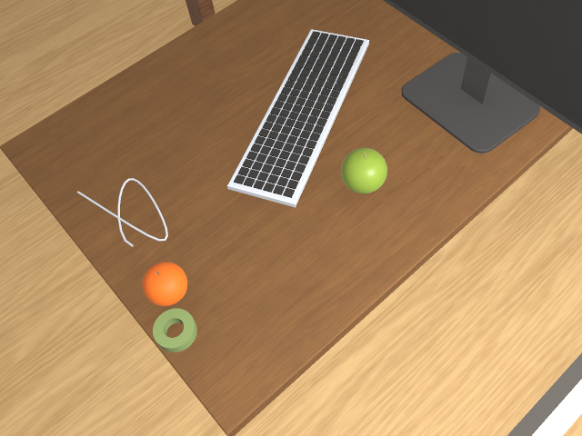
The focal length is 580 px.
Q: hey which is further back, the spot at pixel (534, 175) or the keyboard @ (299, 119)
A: the spot at pixel (534, 175)
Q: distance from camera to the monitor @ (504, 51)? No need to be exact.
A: 95 cm
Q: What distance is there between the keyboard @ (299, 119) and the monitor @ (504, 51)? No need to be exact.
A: 37 cm
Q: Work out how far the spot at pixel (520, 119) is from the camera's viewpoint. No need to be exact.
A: 106 cm
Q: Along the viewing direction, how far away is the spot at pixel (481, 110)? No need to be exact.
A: 108 cm
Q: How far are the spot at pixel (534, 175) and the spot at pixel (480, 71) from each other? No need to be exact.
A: 91 cm
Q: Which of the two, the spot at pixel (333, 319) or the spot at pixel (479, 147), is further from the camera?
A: the spot at pixel (479, 147)
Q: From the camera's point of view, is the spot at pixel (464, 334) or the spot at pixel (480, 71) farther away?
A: the spot at pixel (464, 334)
